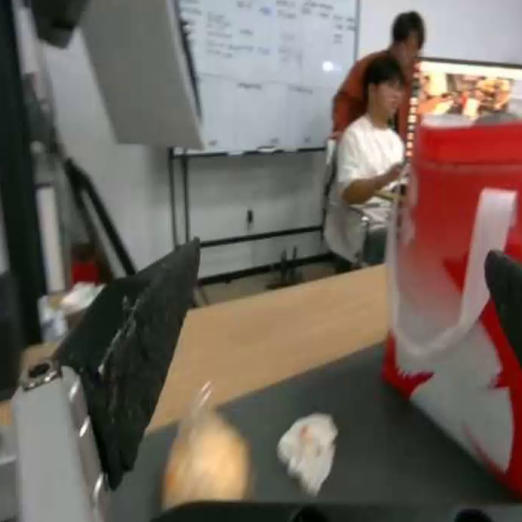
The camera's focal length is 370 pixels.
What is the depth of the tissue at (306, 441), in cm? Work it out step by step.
Real size ≈ 6.2 cm
Edges: (290, 426), (332, 467)
Apparent size = sqrt((332 - 290)^2 + (467 - 426)^2) = 59 px
Distance from the camera = focal length * real size / apparent size = 370 * 6.2 / 59 = 38.9 cm
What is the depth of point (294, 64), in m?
2.97
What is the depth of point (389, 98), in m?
2.21
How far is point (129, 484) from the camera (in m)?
0.38
